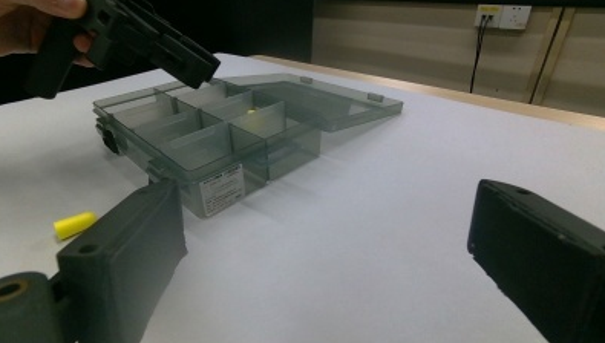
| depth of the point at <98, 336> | 6.1 centimeters |
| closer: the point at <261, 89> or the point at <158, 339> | The point at <158, 339> |
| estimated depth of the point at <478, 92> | 136.6 centimeters |
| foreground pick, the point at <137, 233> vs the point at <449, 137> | The point at <137, 233> |
